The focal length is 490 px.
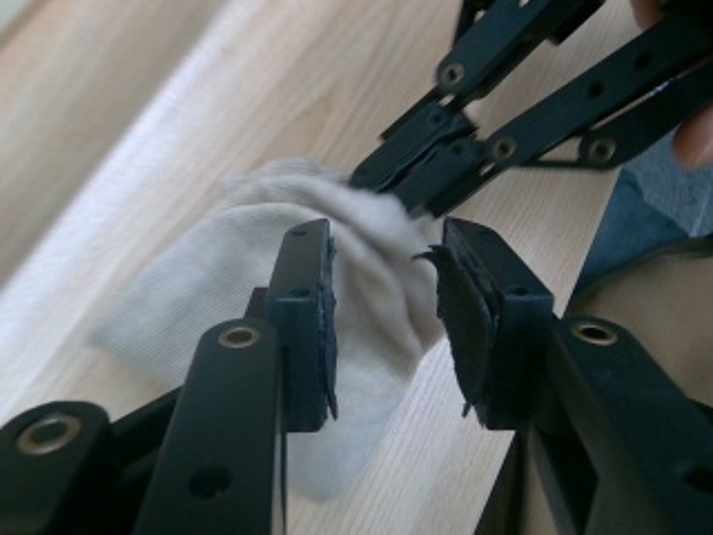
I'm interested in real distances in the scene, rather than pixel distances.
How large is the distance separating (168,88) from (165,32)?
2.1 cm

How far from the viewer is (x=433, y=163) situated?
0.128m

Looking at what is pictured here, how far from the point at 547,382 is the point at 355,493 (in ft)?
0.333

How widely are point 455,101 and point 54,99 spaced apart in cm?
12.3

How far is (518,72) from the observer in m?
0.204

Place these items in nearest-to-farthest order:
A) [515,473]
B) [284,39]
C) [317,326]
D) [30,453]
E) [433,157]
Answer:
[30,453] → [317,326] → [433,157] → [284,39] → [515,473]

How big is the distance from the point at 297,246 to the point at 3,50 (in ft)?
0.418

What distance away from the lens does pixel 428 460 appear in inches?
6.50

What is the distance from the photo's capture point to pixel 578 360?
0.067 metres

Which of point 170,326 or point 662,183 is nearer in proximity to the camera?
point 170,326

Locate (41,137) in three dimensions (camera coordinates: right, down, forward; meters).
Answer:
(-0.097, -0.040, 0.147)

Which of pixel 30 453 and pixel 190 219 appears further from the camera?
pixel 190 219

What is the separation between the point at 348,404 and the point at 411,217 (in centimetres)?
5.9

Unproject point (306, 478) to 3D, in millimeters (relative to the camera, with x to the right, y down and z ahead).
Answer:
(-15, 64, 147)

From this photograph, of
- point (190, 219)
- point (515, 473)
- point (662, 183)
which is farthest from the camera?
point (662, 183)

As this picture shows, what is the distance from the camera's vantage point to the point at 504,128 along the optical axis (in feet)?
0.392

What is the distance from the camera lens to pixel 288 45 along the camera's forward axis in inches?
6.94

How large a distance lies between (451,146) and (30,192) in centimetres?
12.4

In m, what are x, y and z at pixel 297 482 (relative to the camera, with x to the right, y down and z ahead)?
(-0.018, 0.065, 0.146)

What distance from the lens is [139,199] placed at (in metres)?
0.152

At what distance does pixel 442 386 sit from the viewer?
0.171 m

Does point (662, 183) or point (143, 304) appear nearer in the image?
point (143, 304)

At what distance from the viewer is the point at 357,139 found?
0.583ft
